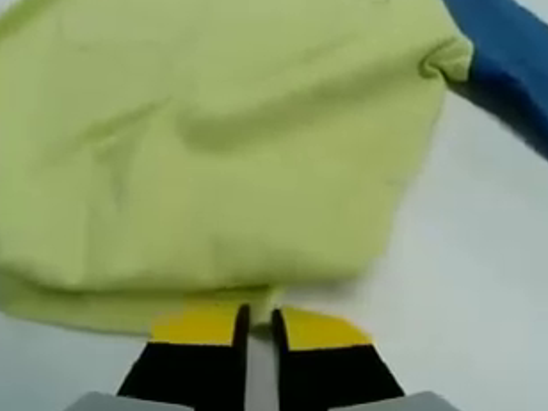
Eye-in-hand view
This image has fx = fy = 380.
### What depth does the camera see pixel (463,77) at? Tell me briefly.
It's about 0.174 m away.

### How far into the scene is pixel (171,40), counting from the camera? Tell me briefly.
It's roughly 0.207 m from the lens.

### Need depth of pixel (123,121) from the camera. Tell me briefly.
0.174 m, roughly.

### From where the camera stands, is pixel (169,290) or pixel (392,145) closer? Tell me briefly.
Pixel (169,290) is closer.

